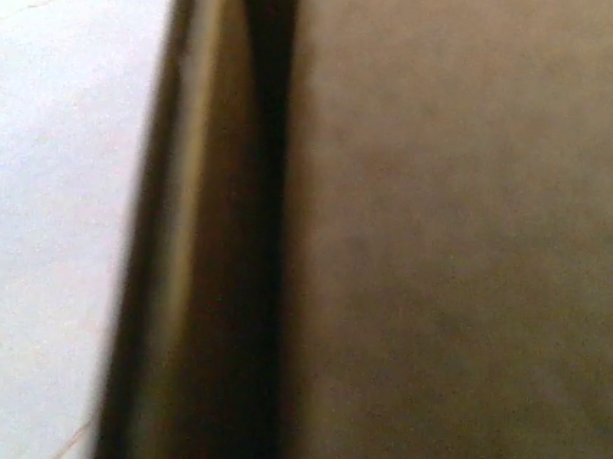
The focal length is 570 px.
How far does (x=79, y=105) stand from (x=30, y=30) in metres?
0.07

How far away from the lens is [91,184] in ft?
0.74

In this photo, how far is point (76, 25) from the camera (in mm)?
288

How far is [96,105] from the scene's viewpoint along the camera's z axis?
0.829 ft

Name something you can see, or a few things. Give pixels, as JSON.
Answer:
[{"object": "doubled side wall", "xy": [241, 244]}]

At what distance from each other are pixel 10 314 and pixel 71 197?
53 millimetres

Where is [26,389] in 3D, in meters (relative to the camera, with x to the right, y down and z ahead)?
(-0.090, 0.051, 0.177)

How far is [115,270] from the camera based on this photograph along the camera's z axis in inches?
7.96

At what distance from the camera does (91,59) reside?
27.2 cm

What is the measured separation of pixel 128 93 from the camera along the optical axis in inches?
10.12

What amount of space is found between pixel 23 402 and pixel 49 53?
179 mm

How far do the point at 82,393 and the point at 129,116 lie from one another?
12.5cm

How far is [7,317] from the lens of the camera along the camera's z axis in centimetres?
19.1

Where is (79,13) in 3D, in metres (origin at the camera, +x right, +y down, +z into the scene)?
(-0.121, -0.115, 0.294)

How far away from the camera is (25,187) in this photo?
226mm
